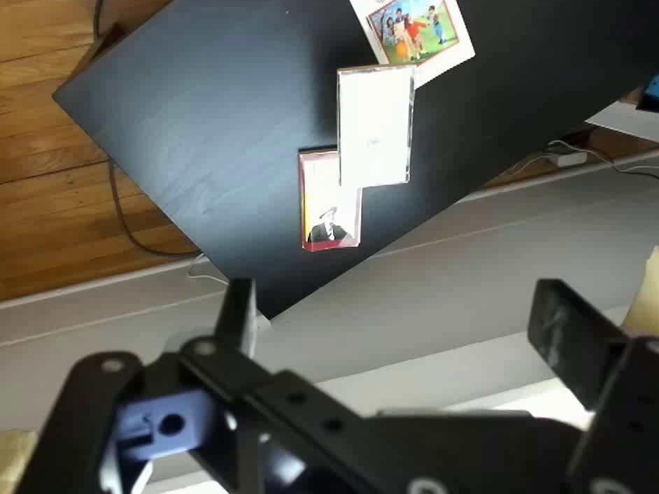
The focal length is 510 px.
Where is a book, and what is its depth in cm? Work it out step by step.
Location: (329, 201)
Opposite edges: (301, 201), (361, 199)
Apparent size = √((361 - 301)² + (201 - 199)²) = 60 px
Physical size ≈ 10.5 cm
Distance from the camera = focal length × physical size / apparent size = 510 × 10.5 / 60 = 89.2 cm
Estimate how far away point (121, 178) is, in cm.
140.5
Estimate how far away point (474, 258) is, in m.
1.248
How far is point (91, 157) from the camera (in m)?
1.365
